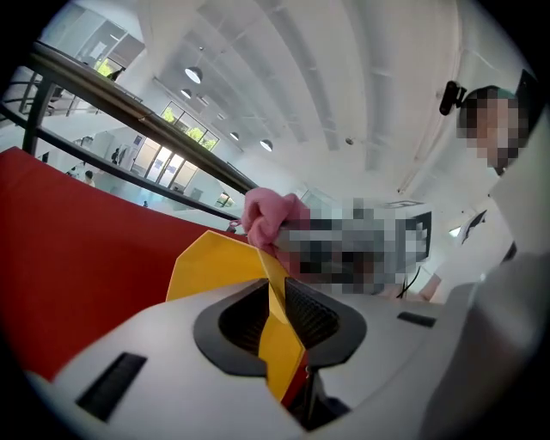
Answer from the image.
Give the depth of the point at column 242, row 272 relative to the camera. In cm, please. 18.0
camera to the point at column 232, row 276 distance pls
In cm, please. 17.9
